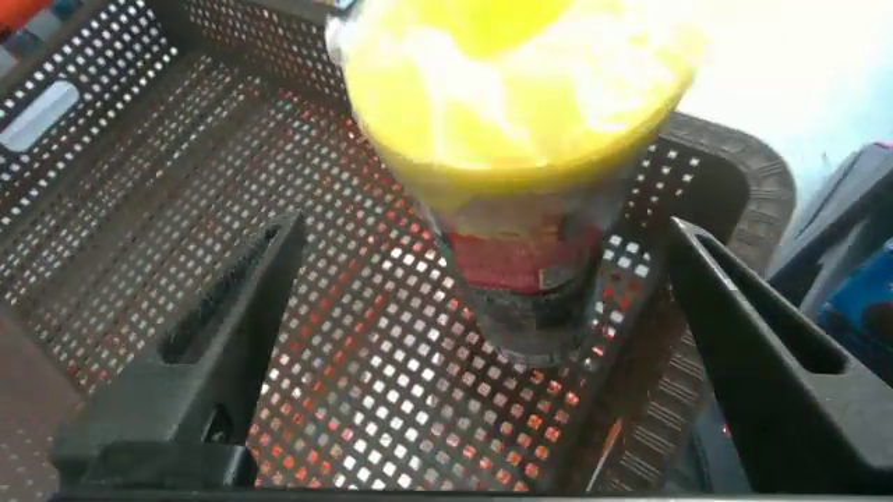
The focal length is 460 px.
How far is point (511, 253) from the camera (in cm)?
10.1
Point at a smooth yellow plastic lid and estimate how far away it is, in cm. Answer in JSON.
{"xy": [509, 89], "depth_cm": 7.6}
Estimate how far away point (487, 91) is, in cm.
7.7
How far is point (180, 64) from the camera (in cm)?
42.2
